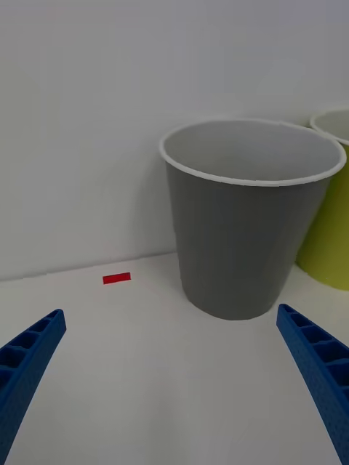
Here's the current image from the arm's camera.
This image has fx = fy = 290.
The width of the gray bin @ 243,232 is 17.3 centimetres.
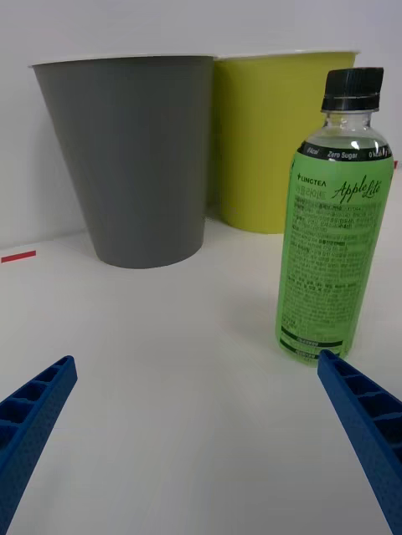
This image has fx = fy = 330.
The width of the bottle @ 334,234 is 6.1 centimetres.
